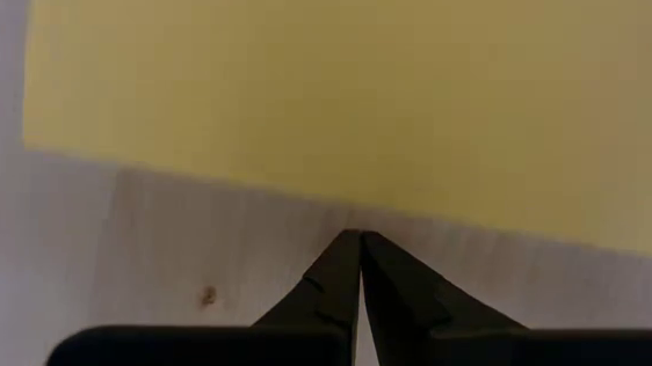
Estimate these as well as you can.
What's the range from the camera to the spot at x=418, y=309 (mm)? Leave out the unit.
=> 62
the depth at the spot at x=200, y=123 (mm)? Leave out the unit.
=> 106
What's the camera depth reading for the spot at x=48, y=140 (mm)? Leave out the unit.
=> 106
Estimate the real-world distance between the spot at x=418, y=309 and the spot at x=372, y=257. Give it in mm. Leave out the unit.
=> 24
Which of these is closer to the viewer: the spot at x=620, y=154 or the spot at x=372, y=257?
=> spot at x=372, y=257
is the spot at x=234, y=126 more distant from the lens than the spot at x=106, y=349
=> yes
